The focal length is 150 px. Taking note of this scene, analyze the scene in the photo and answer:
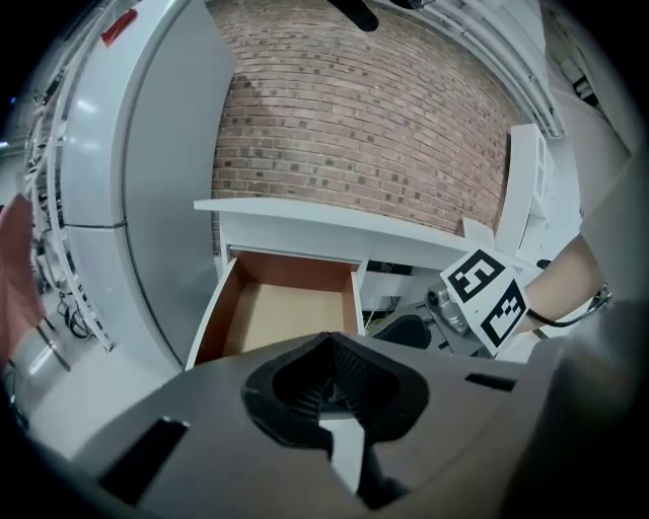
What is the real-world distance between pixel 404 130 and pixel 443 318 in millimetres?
1019

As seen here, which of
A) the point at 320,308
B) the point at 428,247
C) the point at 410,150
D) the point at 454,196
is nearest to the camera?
the point at 428,247

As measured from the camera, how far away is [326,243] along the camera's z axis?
1.015 ft

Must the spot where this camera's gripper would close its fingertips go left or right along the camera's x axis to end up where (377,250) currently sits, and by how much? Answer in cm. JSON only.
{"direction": "right", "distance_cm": 10.6}

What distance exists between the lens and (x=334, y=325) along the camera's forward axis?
36.3 centimetres

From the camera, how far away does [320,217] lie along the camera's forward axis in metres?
0.235

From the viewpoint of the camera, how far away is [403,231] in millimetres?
250

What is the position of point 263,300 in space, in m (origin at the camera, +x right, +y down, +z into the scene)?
(-0.164, 0.114, 0.379)

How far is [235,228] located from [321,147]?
67.5 cm

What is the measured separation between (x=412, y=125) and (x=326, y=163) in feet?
1.930

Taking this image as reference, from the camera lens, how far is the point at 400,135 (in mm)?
686

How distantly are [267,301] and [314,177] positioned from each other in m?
0.661

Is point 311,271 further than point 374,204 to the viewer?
No

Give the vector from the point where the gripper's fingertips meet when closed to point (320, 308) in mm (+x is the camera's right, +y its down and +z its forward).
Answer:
(-20, 82, 282)

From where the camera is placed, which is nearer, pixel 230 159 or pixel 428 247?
pixel 428 247

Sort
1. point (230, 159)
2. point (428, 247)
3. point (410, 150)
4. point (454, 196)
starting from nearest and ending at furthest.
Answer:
point (428, 247)
point (230, 159)
point (410, 150)
point (454, 196)

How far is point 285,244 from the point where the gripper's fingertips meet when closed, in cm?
23.2

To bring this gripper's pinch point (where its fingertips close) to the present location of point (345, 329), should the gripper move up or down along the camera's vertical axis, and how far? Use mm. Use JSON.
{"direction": "down", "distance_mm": 122}

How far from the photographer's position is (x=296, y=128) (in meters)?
0.642

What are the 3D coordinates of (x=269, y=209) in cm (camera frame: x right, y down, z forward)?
(-8.8, -7.6, 22.8)

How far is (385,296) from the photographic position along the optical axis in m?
1.051

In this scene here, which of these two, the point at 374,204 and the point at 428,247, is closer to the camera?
the point at 428,247

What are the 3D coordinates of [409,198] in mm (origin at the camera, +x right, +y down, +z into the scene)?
(511, -362, 832)

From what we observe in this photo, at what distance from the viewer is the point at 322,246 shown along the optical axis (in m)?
0.313

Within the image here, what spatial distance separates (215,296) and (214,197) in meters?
0.752

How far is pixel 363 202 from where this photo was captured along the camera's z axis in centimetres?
82.3

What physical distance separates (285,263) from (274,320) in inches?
5.77
